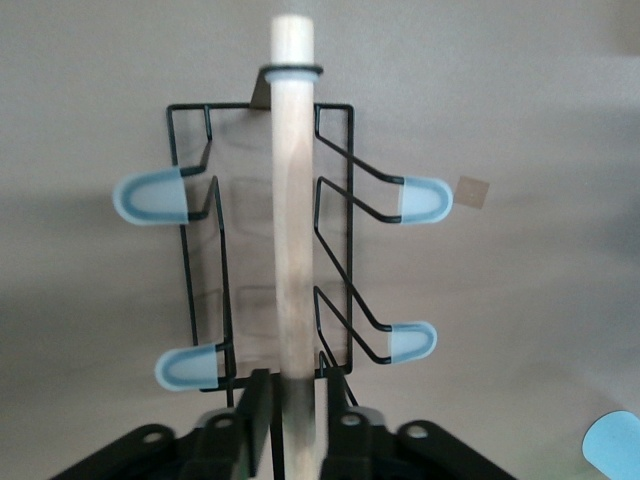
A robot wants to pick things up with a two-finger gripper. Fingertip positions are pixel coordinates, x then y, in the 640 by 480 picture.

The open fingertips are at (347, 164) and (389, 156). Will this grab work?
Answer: Yes

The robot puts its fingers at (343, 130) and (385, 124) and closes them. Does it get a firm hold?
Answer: No

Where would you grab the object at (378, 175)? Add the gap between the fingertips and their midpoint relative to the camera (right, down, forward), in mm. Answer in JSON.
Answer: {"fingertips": [[339, 192], [390, 140]], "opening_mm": 50, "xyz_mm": [29, -54, 270]}

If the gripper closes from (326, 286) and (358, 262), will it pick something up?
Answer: Yes

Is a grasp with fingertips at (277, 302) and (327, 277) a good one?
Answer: No

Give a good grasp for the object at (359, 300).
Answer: [[328, 282], [356, 265]]

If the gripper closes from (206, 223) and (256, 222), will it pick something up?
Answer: No

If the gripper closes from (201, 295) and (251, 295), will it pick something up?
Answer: Yes

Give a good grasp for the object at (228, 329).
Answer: [[202, 293], [249, 281]]

